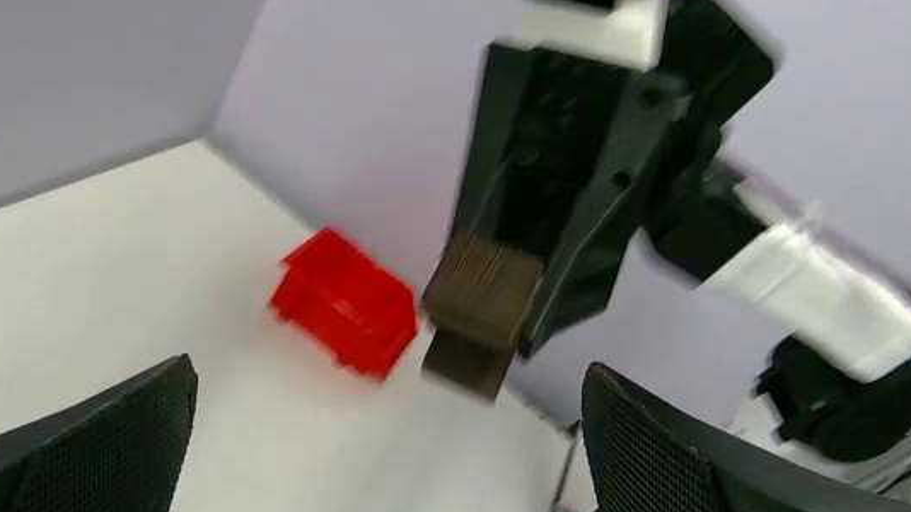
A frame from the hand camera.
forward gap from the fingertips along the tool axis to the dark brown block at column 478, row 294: 4.5 centimetres.
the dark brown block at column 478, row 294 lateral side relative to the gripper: Right.
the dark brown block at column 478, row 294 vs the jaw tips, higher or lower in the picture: Higher.
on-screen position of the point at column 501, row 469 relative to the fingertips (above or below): Below.
